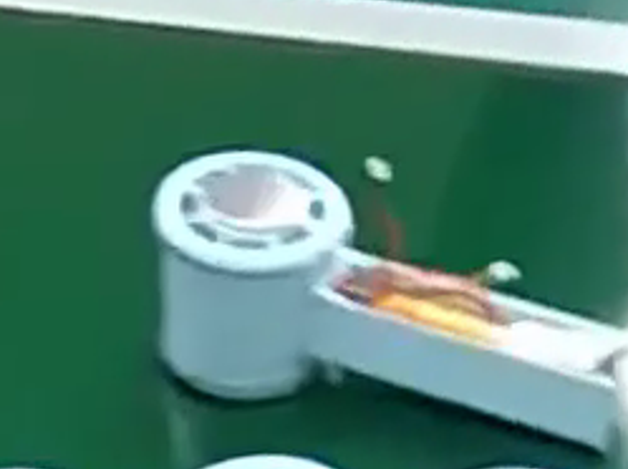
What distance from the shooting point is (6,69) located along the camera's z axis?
0.977 meters

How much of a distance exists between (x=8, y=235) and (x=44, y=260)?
0.032m

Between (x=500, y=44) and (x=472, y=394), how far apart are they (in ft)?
0.729

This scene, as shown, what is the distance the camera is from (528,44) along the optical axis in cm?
67.5

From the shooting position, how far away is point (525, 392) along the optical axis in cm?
48.8

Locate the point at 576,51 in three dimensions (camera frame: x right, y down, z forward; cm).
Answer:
(10.9, -7.6, 67.5)

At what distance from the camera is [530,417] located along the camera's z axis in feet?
1.616

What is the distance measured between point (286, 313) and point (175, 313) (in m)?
0.034

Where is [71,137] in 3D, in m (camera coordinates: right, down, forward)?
(-0.150, -0.060, 1.022)

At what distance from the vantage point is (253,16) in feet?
2.333

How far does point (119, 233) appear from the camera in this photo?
1091 millimetres

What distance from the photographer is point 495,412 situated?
19.49 inches

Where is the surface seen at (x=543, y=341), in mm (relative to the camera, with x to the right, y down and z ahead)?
(69, 32, 483)

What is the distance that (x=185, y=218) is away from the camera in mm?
493

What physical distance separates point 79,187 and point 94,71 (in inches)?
4.71

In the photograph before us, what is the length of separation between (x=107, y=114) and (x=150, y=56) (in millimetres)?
68

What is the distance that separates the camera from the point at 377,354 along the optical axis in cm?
49.5

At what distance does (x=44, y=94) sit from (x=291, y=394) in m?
0.521
